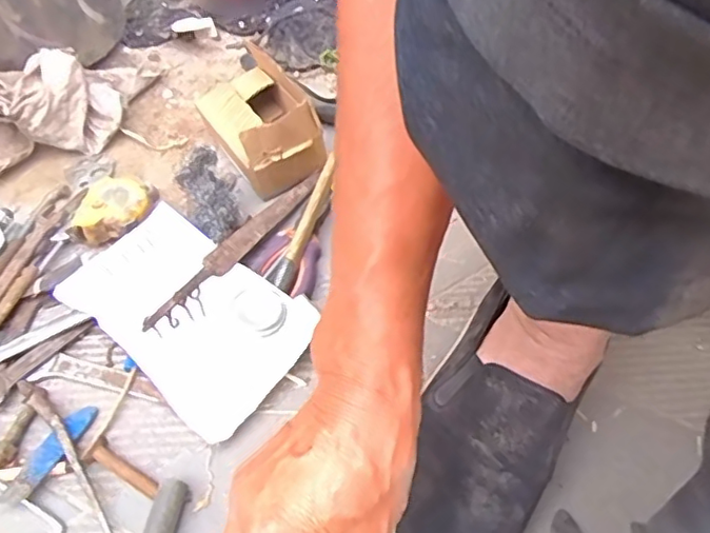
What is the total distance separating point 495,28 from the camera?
0.433ft

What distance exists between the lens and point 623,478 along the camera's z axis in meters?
0.428

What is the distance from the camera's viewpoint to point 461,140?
169 mm

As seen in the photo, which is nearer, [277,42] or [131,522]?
[131,522]

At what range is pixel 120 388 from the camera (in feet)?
1.549

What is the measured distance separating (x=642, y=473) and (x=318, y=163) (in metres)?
0.382

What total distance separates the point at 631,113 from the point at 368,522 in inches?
8.17

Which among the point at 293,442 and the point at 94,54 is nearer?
the point at 293,442

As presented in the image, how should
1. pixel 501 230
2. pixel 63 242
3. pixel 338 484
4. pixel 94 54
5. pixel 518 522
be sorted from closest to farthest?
pixel 501 230 → pixel 338 484 → pixel 518 522 → pixel 63 242 → pixel 94 54

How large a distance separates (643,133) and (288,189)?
0.498m

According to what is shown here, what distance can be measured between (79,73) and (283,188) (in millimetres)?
236

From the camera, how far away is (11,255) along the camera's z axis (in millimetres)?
532

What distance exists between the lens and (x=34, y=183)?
0.606 meters

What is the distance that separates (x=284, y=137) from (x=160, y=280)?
0.571ft

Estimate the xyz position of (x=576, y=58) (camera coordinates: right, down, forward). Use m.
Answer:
(0.043, -0.040, 0.117)

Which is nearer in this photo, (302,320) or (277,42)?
(302,320)

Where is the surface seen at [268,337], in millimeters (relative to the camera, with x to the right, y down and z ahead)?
(-68, 55, 476)

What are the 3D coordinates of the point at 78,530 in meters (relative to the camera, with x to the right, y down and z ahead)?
(-0.187, 0.178, 0.412)

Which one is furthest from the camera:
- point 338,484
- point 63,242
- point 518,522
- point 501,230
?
point 63,242

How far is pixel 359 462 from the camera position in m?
0.263

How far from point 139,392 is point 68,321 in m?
0.090

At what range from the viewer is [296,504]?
0.838ft

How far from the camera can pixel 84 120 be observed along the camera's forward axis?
24.68 inches
